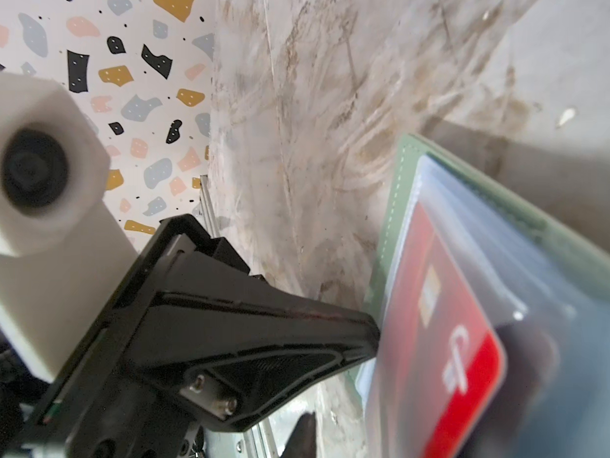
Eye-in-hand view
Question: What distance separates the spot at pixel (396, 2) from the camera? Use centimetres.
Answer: 11.7 cm

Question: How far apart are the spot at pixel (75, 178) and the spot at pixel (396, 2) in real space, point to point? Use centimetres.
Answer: 11.6 cm

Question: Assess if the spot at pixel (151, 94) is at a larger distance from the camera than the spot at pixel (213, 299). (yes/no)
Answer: yes

